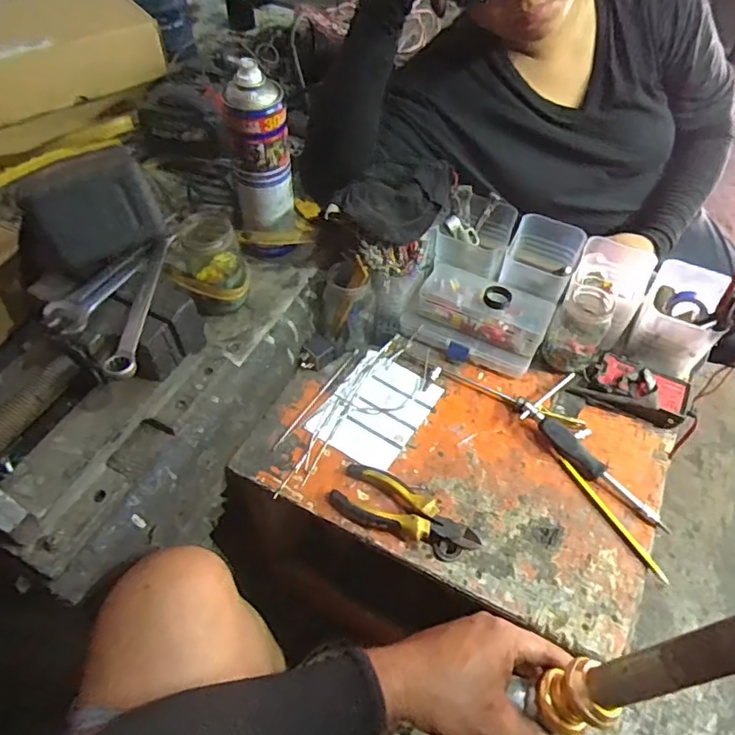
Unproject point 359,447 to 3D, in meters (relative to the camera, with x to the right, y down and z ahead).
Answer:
(-0.009, 0.090, 0.623)

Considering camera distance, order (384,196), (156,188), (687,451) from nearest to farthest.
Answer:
1. (384,196)
2. (156,188)
3. (687,451)

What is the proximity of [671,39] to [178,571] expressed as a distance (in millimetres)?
876

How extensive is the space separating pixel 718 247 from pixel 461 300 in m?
0.588

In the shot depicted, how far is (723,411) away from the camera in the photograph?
4.127 feet

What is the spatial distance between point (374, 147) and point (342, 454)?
40.4 centimetres

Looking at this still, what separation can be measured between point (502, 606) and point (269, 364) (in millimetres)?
351

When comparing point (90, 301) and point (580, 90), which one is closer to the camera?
point (90, 301)

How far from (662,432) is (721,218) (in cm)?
134.0

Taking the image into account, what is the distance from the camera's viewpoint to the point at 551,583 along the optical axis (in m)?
0.546

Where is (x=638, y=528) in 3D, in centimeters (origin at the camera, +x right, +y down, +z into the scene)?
(28.3, 16.9, 57.6)

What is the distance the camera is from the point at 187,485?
0.558 metres

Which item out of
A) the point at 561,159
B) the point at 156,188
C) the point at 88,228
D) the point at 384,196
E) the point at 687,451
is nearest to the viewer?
the point at 88,228

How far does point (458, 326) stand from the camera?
706 mm

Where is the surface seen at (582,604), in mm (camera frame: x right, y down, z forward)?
(208, 230, 534)

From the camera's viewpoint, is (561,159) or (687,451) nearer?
(561,159)

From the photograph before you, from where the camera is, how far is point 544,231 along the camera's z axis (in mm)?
739

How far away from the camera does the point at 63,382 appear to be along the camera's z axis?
518 mm

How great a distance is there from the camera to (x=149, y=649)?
434mm

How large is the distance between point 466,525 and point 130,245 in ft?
1.441

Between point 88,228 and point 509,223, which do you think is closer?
point 88,228

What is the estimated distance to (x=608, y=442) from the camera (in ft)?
2.102

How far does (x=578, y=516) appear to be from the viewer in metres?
0.586
